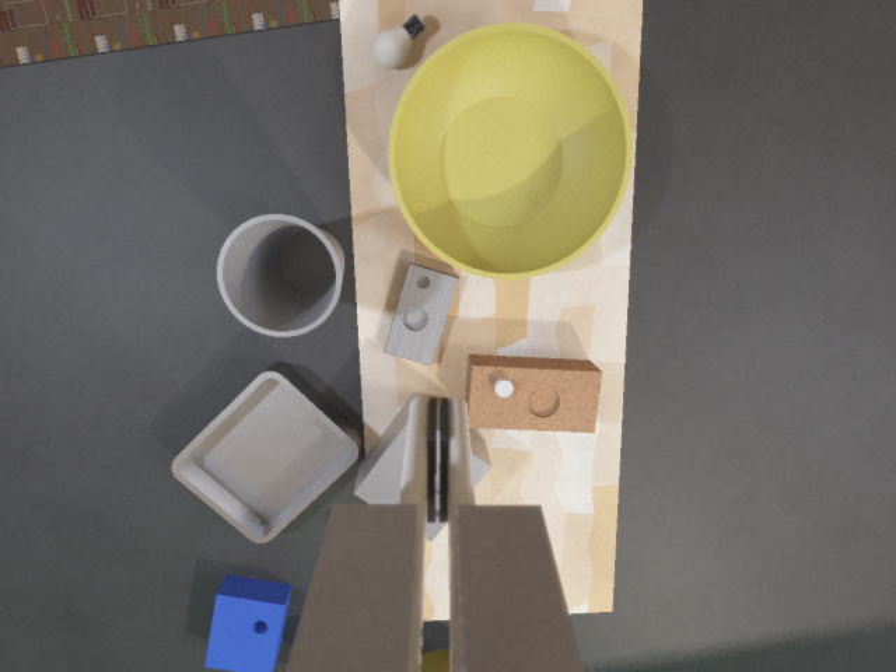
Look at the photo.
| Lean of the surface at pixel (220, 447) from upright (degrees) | 90 |
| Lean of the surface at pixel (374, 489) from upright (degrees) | 90 |
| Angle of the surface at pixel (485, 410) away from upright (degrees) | 90 |
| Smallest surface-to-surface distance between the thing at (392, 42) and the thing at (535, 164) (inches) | 1 |
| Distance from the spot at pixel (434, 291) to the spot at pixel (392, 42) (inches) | 6 |
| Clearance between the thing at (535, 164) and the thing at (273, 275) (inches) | 2 |
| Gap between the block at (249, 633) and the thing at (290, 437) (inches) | 2 |
